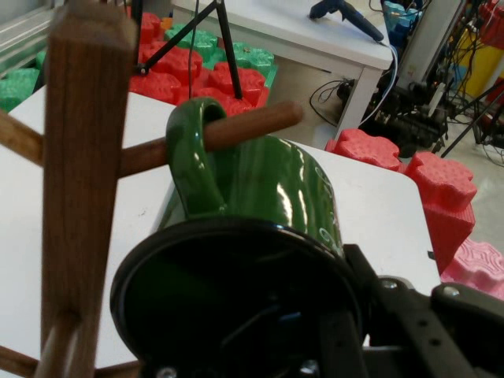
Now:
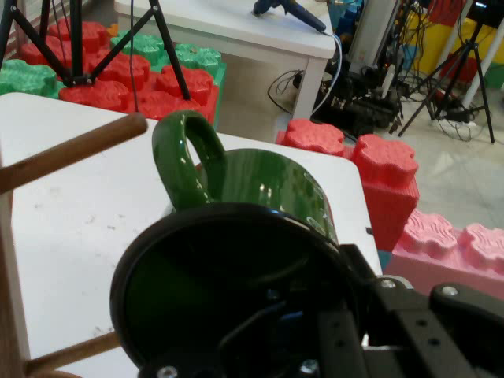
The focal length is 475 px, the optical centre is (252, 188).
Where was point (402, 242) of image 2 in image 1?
[450, 269]
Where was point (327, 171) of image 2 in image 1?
[385, 186]
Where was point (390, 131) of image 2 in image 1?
[433, 152]
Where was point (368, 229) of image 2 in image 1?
[429, 253]
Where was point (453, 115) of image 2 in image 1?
[497, 141]
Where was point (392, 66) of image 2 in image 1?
[442, 84]
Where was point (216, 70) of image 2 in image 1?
[267, 72]
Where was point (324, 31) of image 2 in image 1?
[381, 41]
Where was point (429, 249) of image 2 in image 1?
[478, 279]
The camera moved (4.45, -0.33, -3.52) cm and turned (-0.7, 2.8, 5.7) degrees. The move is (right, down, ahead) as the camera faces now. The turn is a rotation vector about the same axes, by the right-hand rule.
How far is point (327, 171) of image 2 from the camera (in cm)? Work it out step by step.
In image 1: (385, 186)
Lens distortion: small
Without the rotation = (385, 186) rotated by (0.7, -2.8, -5.7) degrees = (359, 168)
Shift in x = 359 - 327 = 32 px
Pixels from centre = 359 - 252 = 107 px
Depth = (focal length · move right - pixels from centre · move ahead) / shift = (475 · 4.45 - 107 · (-3.52)) / 32 = (2113.75 - (-376.64)) / 32 = 2490.39 / 32 = 77.8 cm
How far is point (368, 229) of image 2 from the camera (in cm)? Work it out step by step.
In image 1: (429, 253)
Lens distortion: small
Without the rotation = (429, 253) rotated by (0.7, -2.8, -5.7) degrees = (408, 230)
Shift in x = 408 - 368 = 40 px
Pixels from centre = 408 - 252 = 156 px
Depth = (focal length · move right - pixels from centre · move ahead) / shift = (475 · 4.45 - 156 · (-3.52)) / 40 = (2113.75 - (-549.12)) / 40 = 2662.87 / 40 = 66.6 cm
